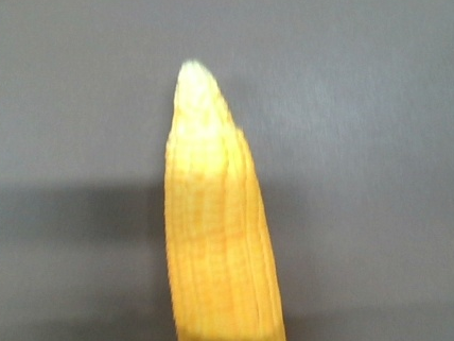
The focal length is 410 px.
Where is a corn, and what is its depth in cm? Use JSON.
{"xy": [228, 316], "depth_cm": 16.1}
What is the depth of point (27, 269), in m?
0.193
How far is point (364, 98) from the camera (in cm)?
18.8
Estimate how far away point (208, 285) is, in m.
0.161
